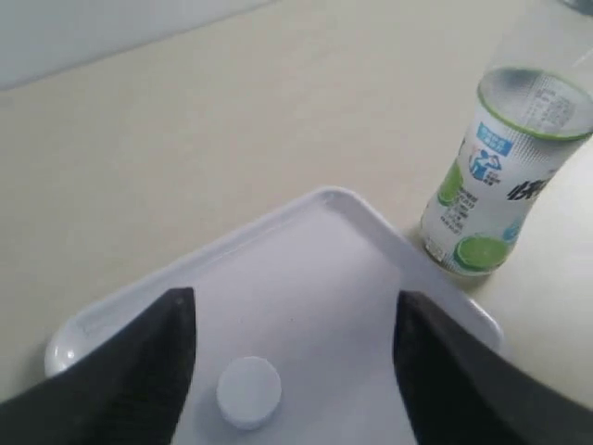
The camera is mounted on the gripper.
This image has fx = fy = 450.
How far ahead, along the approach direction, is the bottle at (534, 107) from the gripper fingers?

That'd be 5.6 inches.

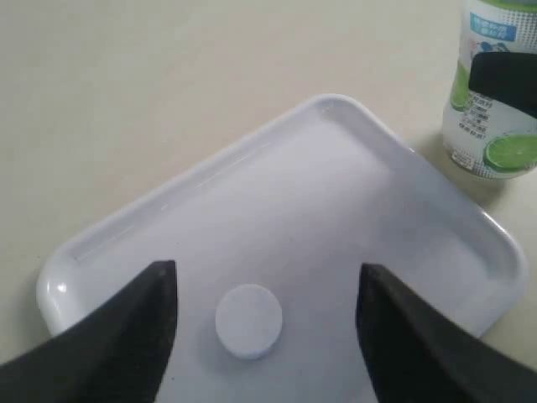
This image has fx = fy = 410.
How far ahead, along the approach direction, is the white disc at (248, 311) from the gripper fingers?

That'd be 4.1 inches.

